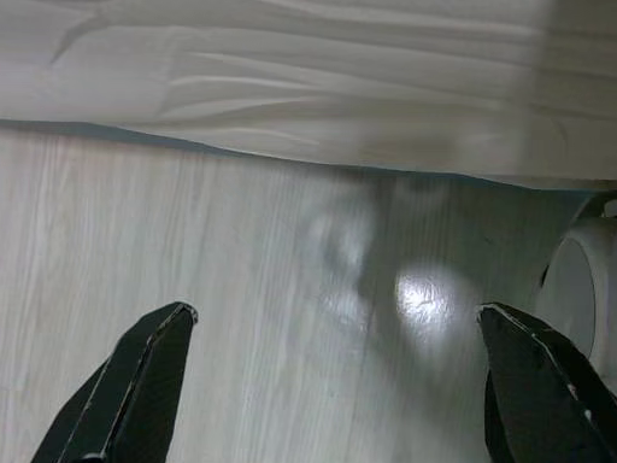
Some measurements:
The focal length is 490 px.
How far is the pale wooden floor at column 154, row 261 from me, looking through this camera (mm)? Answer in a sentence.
The estimated depth of the pale wooden floor at column 154, row 261 from the camera is 542 mm.

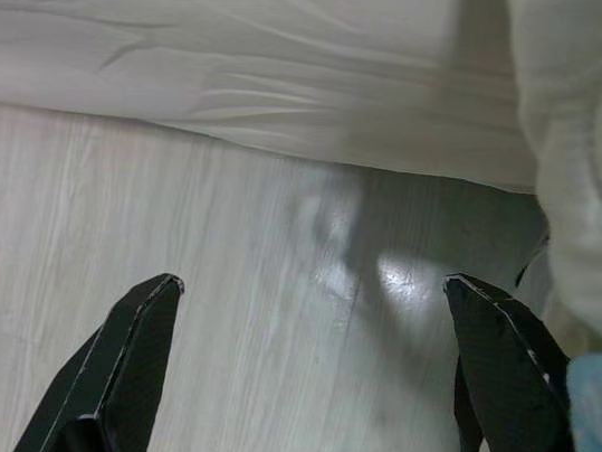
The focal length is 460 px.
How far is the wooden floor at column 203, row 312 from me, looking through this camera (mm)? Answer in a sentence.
The estimated depth of the wooden floor at column 203, row 312 from the camera is 544 mm.

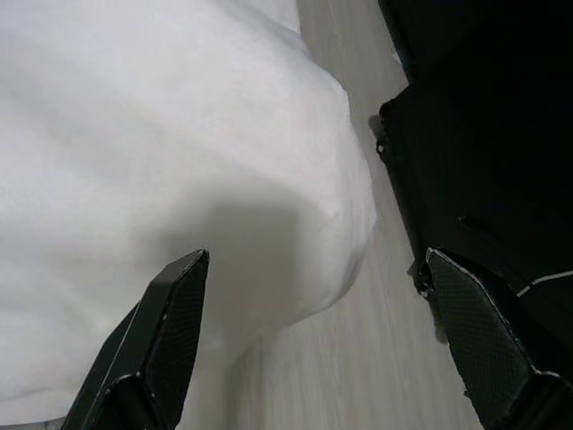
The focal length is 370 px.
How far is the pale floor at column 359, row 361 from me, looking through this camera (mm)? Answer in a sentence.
The estimated depth of the pale floor at column 359, row 361 from the camera is 676 mm.

